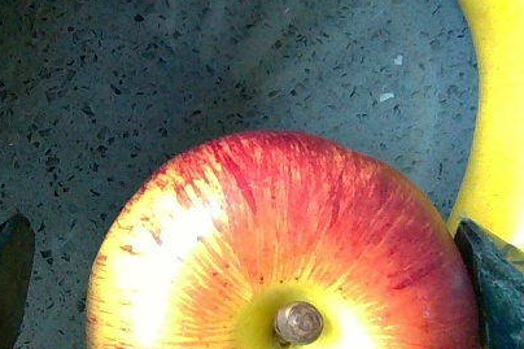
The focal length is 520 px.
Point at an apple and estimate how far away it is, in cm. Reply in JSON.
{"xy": [279, 283], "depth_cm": 7.8}
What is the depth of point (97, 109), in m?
0.146
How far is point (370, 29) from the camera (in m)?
0.150
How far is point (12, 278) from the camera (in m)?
0.087
